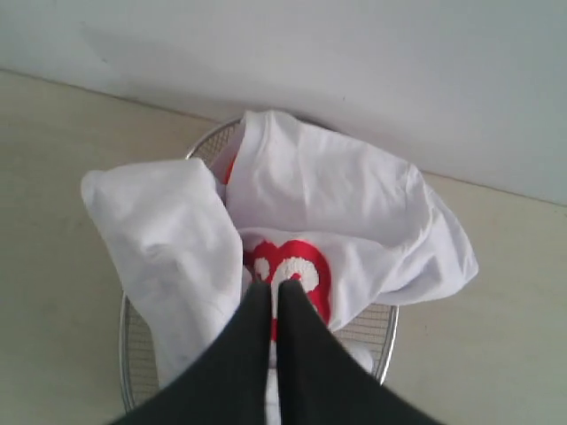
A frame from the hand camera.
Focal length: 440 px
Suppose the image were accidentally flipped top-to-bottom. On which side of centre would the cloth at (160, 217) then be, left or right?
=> left
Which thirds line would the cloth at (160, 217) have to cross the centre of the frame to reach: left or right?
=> right
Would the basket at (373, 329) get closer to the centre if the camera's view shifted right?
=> yes
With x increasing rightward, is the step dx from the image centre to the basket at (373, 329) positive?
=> yes
